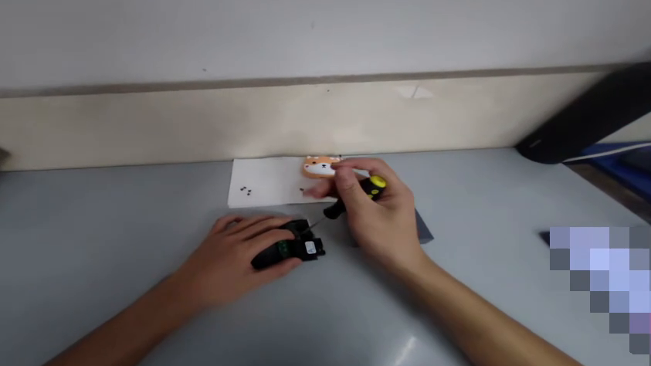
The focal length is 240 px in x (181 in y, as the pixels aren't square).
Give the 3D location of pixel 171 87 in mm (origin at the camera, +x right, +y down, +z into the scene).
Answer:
(-196, -160, 261)

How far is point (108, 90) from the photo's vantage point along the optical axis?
251 millimetres

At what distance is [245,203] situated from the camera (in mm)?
356

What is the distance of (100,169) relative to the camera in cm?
35.0

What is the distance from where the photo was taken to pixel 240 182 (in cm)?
37.9

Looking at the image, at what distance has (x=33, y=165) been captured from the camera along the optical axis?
323 millimetres

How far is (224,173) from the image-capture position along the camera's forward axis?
39.0cm

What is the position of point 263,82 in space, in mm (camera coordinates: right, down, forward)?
(-77, -168, 280)

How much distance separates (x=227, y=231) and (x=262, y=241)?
49mm

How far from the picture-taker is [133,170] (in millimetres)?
358

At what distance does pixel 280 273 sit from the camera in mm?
285

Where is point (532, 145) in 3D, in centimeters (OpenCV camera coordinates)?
(34.6, -9.0, 48.4)

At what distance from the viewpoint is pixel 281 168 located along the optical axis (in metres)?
0.407

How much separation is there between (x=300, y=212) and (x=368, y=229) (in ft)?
0.501
